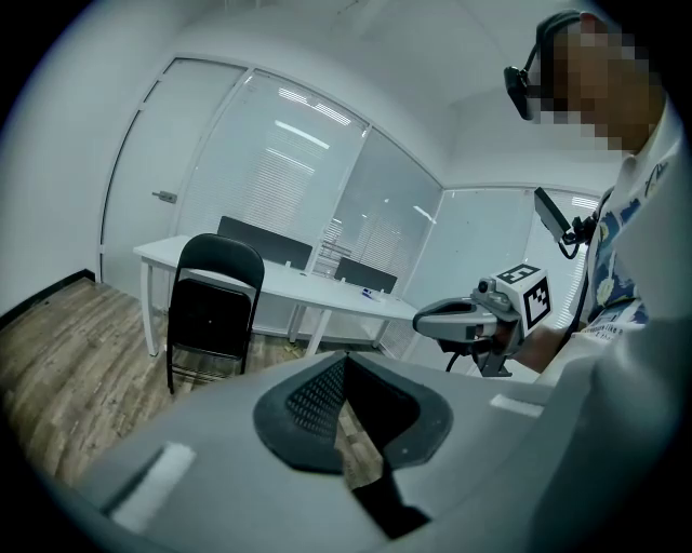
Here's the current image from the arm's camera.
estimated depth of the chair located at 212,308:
685 mm
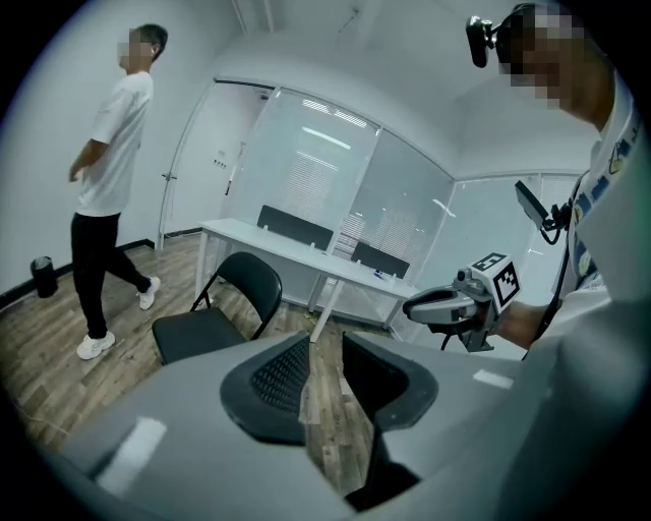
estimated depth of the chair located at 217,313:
750 mm
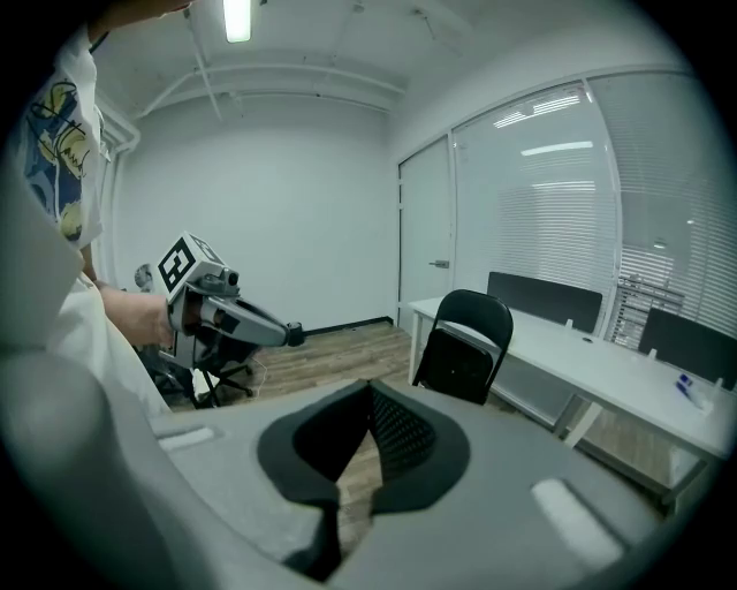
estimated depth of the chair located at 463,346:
788 mm
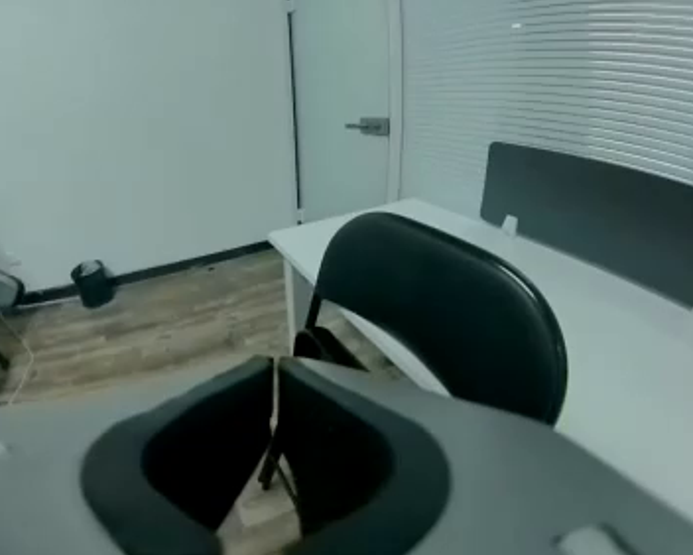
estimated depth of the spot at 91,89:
1053 mm
